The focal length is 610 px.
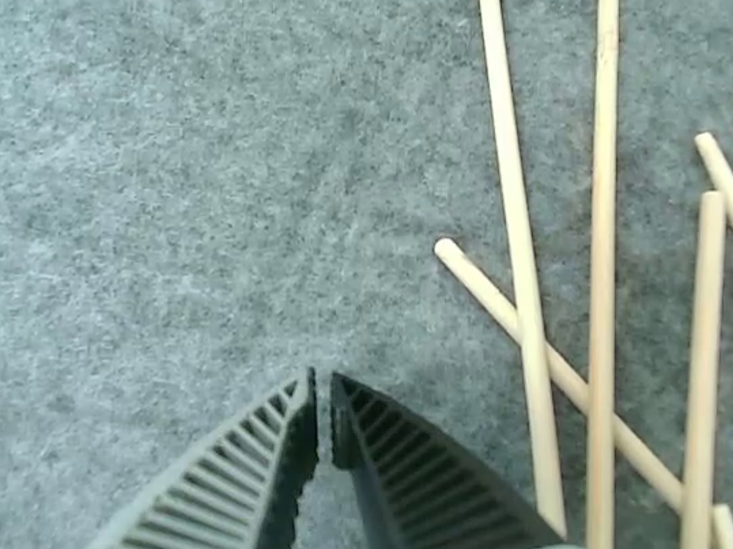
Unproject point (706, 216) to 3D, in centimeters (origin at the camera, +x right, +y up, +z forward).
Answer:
(8.8, 1.5, 15.9)

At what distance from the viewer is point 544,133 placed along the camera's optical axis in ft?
0.546

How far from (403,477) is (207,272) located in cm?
8.2

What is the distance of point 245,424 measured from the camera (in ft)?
0.360

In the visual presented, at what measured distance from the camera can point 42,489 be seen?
0.140 meters

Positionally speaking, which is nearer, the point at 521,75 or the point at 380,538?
the point at 380,538

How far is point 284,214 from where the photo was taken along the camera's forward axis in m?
0.160

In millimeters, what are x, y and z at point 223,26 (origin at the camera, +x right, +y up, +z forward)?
(-40, 69, 174)

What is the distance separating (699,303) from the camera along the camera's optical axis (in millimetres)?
153

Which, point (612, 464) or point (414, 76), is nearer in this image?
point (612, 464)

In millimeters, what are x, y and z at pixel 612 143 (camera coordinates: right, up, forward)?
(64, 34, 161)

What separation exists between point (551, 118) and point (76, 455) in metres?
0.147

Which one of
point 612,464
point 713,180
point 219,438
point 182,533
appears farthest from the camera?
point 713,180

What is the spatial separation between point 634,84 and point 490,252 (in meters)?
0.064

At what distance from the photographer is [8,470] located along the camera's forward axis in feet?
0.463

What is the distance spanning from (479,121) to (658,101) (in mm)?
50

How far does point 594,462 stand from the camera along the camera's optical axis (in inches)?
5.43

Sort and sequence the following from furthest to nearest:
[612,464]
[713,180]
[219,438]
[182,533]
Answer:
1. [713,180]
2. [612,464]
3. [219,438]
4. [182,533]

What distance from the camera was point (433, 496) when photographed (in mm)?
90

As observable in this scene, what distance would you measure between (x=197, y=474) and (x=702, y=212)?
13.9 centimetres

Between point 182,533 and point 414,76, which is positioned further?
point 414,76

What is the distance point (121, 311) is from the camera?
5.98 inches

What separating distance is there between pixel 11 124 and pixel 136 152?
35mm
